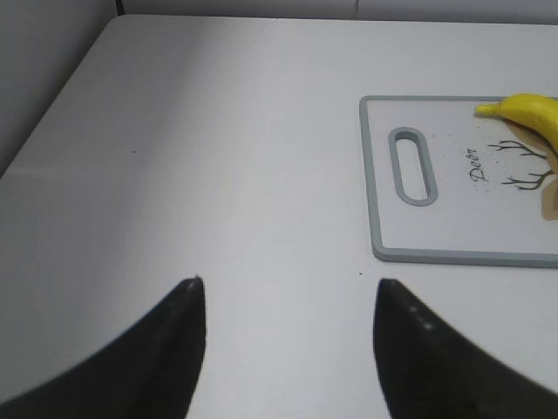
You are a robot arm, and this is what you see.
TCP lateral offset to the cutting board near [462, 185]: right: 178 mm
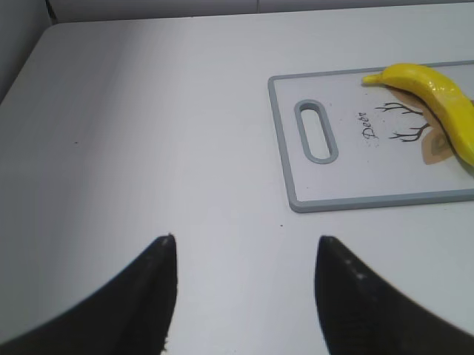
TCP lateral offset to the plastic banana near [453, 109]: right: 247 mm
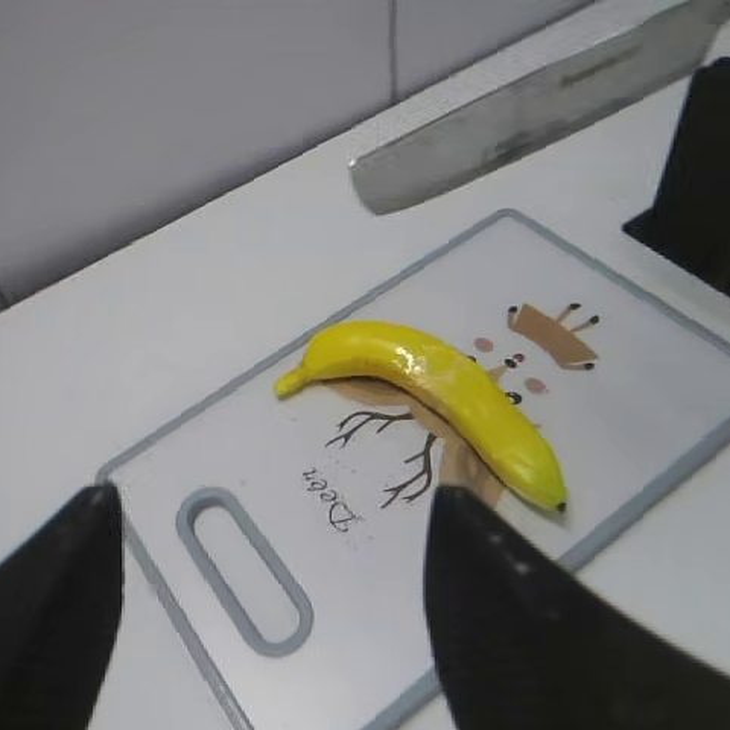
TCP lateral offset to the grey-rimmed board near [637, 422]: right: 222 mm
